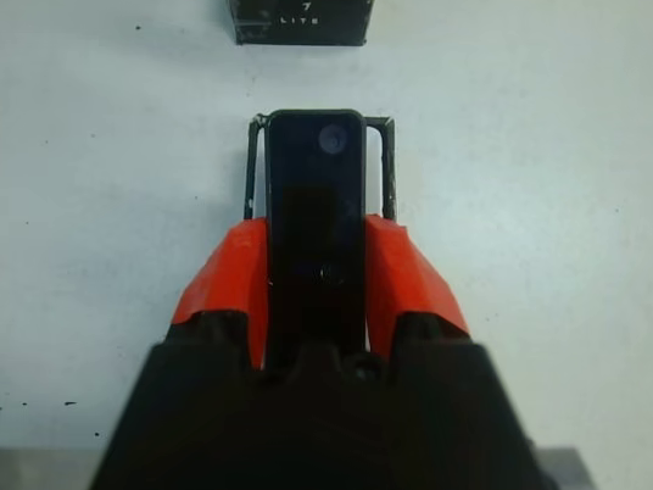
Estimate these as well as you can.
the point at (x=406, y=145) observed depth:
14.6 cm
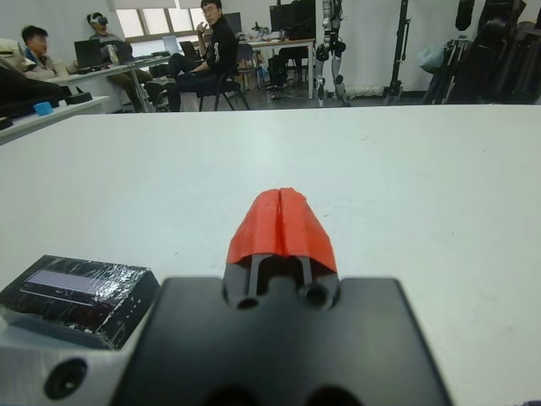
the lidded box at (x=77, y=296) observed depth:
18.0 cm
